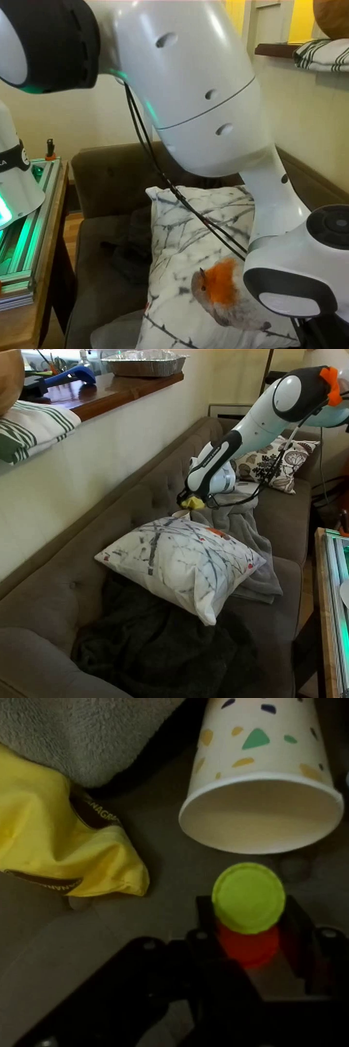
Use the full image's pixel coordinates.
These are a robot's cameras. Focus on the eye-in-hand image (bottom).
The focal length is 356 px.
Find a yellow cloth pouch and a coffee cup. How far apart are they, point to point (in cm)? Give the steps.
Yellow cloth pouch: pixel (29, 809), depth ~ 21.5 cm
Coffee cup: pixel (257, 751), depth ~ 17.8 cm
Gap in the image plane ~ 13.2 cm
Depth gap = 21.5 - 17.8 = 3.7 cm
Distance = sqrt(gap in the image plane**2 + depth gap**2) = sqrt(13.2**2 + 3.7**2) = 13.7 cm
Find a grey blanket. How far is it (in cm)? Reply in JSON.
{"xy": [79, 726], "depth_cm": 20.8}
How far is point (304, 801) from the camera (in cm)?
20.7
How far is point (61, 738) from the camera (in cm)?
21.8
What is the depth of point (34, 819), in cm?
21.5
